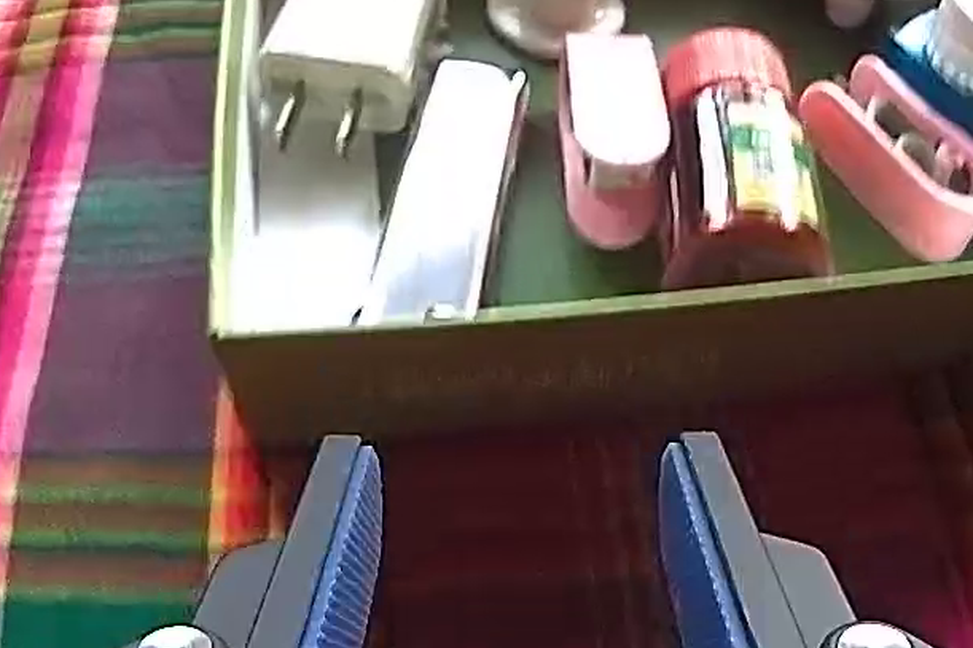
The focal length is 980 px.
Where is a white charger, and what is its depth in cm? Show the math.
Position in the image: (354, 26)
Opposite edges: (267, 25), (428, 64)
Apparent size = √((428 − 267)² + (64 − 25)²) = 166 px
Actual size ≈ 3.6 cm
Distance = focal length × actual size ÷ apparent size = 980 × 3.6 ÷ 166 = 21.3 cm
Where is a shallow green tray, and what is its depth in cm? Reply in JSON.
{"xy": [674, 362], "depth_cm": 15.9}
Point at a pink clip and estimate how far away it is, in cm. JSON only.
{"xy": [897, 164], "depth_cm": 19.2}
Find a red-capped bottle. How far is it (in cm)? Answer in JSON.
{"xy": [738, 164], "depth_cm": 16.8}
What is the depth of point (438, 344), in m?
0.144
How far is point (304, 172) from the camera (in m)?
0.203
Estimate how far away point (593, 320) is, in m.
0.145
